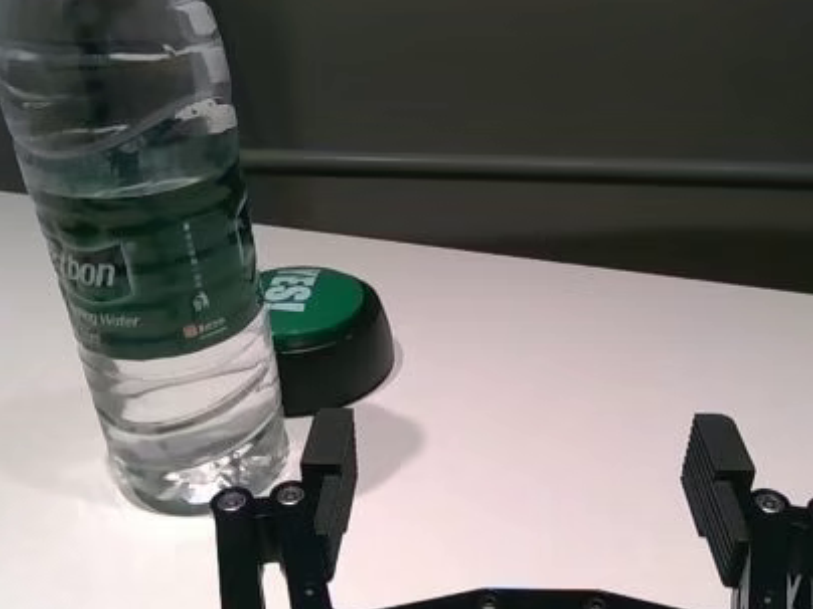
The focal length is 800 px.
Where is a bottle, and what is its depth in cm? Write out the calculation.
Pixel: (109, 65)
Edge pixels: (30, 193), (239, 149)
Apparent size = sqrt((239 - 30)**2 + (193 - 149)**2) = 214 px
True size ~ 5.8 cm
Distance from the camera = focal length * true size / apparent size = 800 * 5.8 / 214 = 21.7 cm
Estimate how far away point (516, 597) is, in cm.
11.1
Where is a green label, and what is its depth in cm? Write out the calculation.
Pixel: (153, 268)
Edge pixels: (59, 281), (254, 253)
Apparent size = sqrt((254 - 59)**2 + (281 - 253)**2) = 197 px
True size ~ 5.7 cm
Distance from the camera = focal length * true size / apparent size = 800 * 5.7 / 197 = 23.1 cm
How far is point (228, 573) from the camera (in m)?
0.126
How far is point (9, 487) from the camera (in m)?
0.288
